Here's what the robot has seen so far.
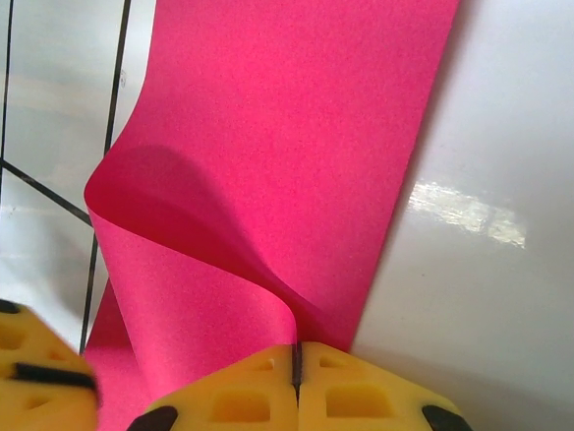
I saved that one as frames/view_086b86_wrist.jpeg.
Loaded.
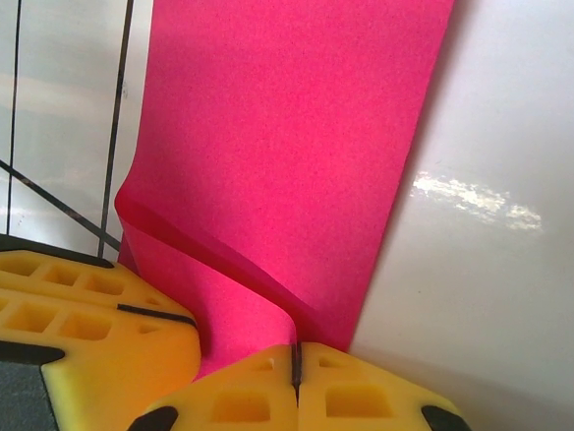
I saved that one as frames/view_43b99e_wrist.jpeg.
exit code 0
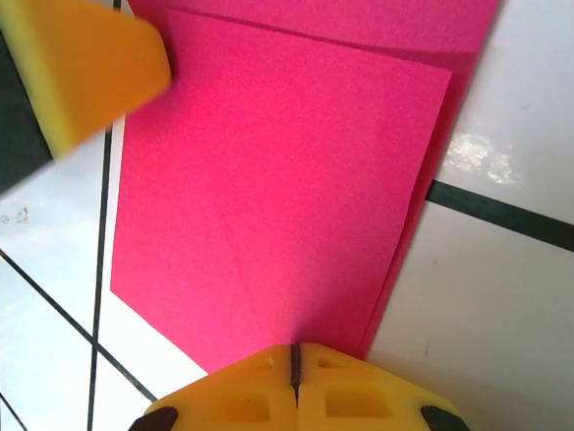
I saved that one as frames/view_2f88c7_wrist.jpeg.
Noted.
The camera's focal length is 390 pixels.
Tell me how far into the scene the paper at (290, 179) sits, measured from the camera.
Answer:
8.8 cm
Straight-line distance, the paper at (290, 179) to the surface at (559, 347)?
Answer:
5.9 cm
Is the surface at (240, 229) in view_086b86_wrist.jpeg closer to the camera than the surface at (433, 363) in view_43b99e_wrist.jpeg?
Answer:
no
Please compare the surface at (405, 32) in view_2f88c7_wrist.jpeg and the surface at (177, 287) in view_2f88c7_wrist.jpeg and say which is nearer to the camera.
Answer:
the surface at (405, 32) in view_2f88c7_wrist.jpeg
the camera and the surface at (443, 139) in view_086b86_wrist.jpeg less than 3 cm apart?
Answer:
no
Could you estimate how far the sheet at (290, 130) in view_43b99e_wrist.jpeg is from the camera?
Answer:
9.3 cm
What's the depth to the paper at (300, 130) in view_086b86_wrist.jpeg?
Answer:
9.2 cm
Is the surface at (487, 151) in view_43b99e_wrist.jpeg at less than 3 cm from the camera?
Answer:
no
